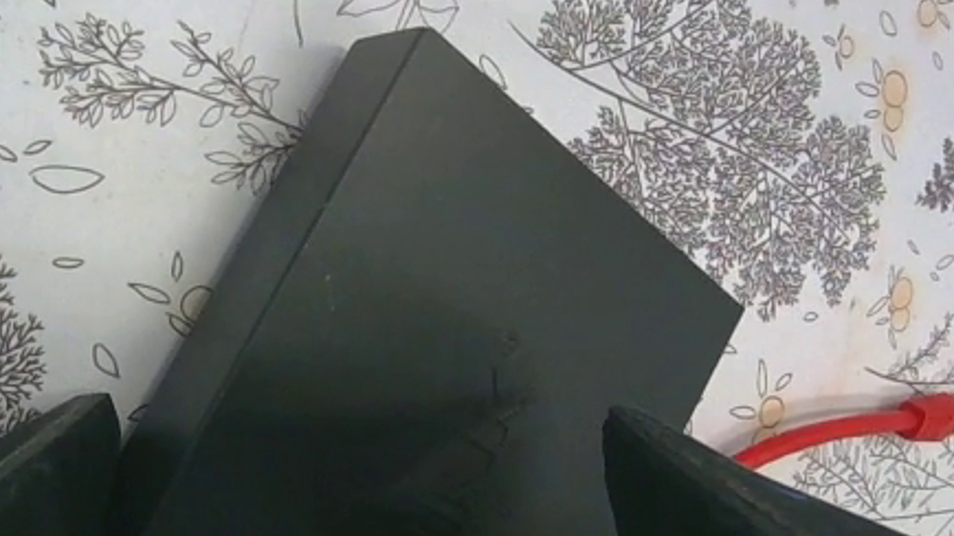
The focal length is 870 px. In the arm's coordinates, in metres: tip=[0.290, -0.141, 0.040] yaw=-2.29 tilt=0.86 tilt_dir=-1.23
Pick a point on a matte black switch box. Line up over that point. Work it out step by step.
Matte black switch box: at (363, 532)
Where the gripper would land: (359, 426)
Error right in the picture ≈ -0.001 m
Error up in the picture ≈ -0.018 m
Picture right, in the arm's axes = (cos(yaw), sin(yaw)) = (cos(-2.29), sin(-2.29)) = (-0.659, -0.752)
Picture up, in the arm's axes = (-sin(yaw), cos(yaw)) = (0.752, -0.659)
Move = error right × picture right + error up × picture up = -0.001 × (-0.659, -0.752) + (-0.018) × (0.752, -0.659) = (-0.013, 0.013) m
Goal = tip + move = (0.290, -0.141) + (-0.013, 0.013) = (0.277, -0.128) m
Length of the move = √((-0.013)² + 0.013²) = 0.018 m
Lined up to begin with (within 0.02 m)? 0.018 < 0.02, so yes
